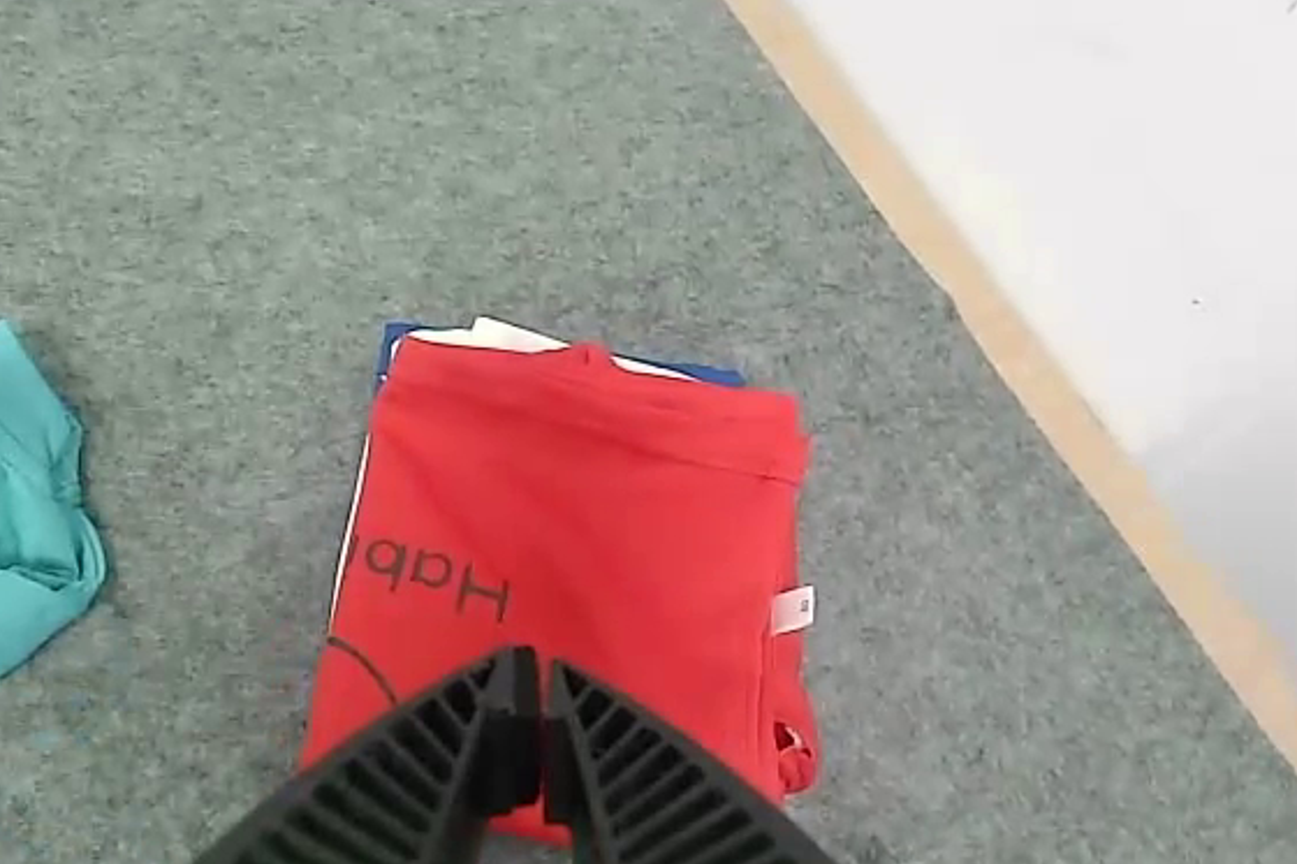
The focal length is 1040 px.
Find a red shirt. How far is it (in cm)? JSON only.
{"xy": [573, 554], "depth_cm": 34.9}
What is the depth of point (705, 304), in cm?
47.3
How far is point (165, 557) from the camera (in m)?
0.357
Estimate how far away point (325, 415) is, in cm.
39.8
